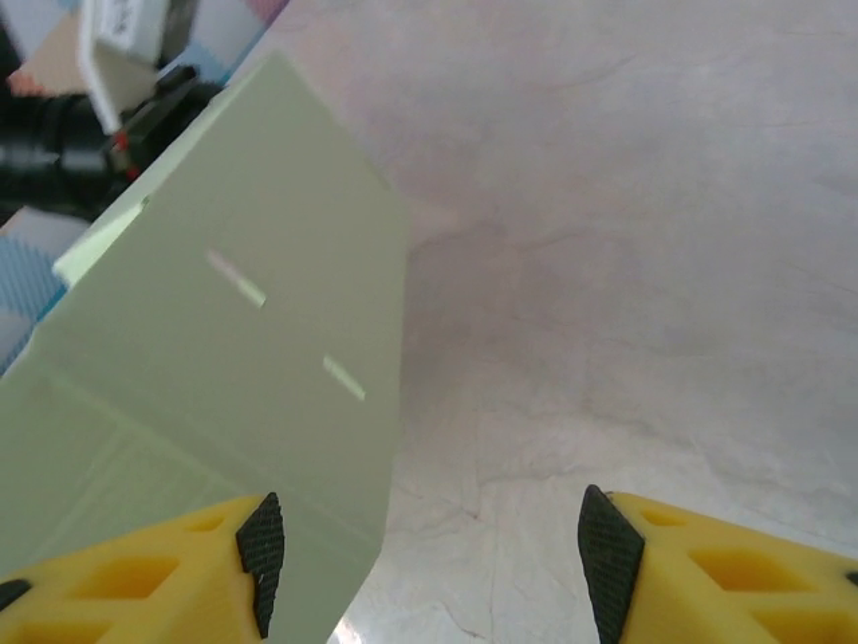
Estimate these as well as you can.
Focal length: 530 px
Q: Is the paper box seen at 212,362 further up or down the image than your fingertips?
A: up
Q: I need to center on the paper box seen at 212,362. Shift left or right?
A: left
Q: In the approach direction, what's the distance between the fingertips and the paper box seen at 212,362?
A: about 4.4 cm
